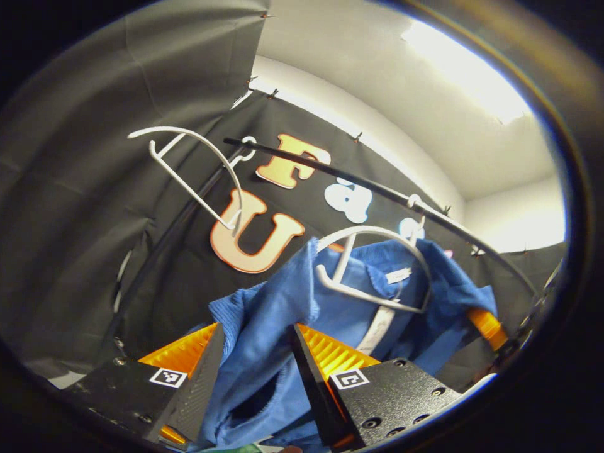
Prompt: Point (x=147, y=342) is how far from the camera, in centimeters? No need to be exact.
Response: about 53 centimeters

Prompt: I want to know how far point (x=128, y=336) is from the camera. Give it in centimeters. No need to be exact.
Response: about 51 centimeters

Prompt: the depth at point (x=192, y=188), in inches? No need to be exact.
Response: about 29 inches

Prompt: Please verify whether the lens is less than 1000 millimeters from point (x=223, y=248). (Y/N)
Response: Y

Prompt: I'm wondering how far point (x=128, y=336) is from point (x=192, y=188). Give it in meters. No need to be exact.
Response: about 0.84 meters

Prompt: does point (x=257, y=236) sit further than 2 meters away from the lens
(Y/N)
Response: N

